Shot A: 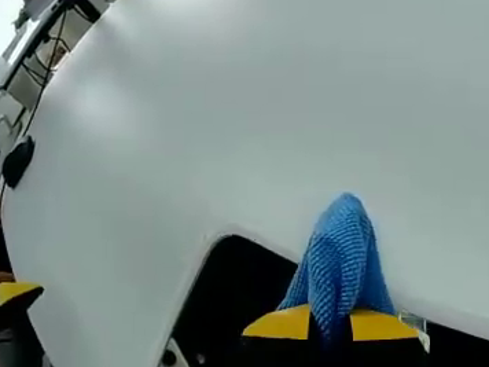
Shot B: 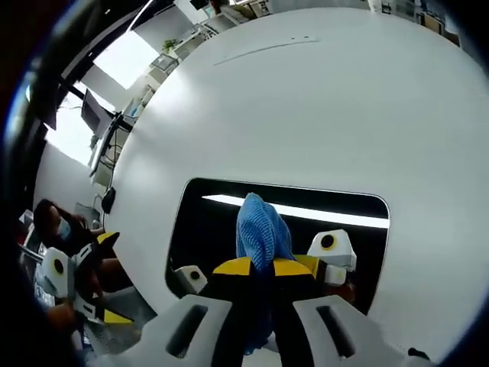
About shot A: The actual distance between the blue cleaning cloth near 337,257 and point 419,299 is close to 58mm.
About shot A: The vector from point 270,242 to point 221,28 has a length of 219mm.
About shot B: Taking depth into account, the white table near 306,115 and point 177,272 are 248mm apart.
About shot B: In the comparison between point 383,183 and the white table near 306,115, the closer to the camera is point 383,183.
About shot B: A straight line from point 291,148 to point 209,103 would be 199mm long.
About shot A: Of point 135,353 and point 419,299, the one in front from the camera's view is point 419,299.
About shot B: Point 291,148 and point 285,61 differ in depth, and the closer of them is point 291,148.
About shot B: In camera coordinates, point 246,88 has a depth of 234mm.
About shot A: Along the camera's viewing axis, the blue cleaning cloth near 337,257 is 98mm out.
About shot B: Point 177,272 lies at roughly 167mm from the camera.
